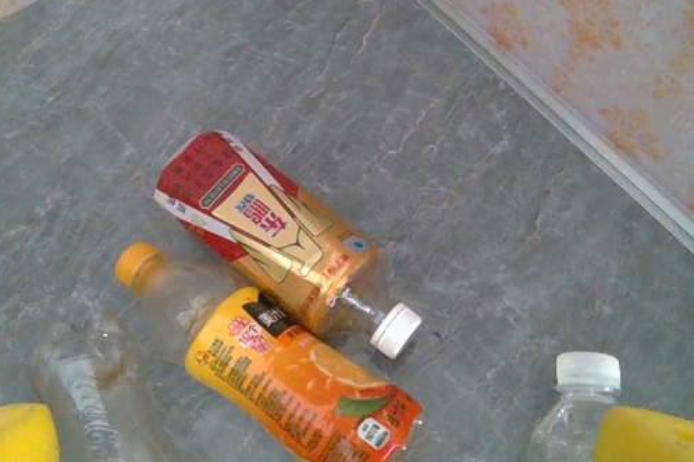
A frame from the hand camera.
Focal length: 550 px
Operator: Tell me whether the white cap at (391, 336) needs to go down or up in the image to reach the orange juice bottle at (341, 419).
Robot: down
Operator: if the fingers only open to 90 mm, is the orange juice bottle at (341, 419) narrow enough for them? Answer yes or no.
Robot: yes
